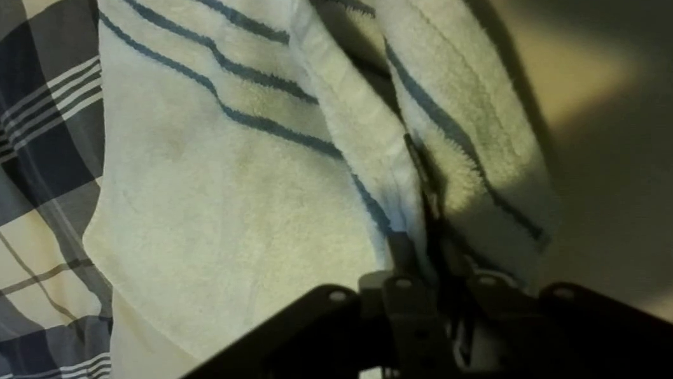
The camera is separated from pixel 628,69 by 21.3 cm.
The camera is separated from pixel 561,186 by 24.2 cm.
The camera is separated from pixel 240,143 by 28.2 cm.
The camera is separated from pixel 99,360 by 61.6 cm.
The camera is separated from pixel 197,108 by 30.3 cm.
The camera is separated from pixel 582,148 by 23.1 cm.
